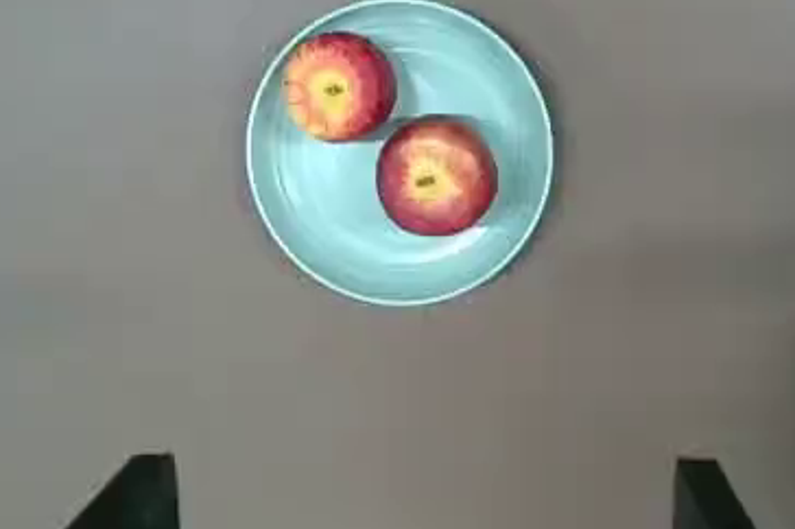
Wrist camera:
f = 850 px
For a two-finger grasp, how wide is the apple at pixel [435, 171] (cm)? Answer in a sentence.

To fit around the apple at pixel [435, 171], the fingers should spread 7.3 cm.

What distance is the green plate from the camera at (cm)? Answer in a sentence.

The camera sees the green plate at a depth of 57.0 cm.

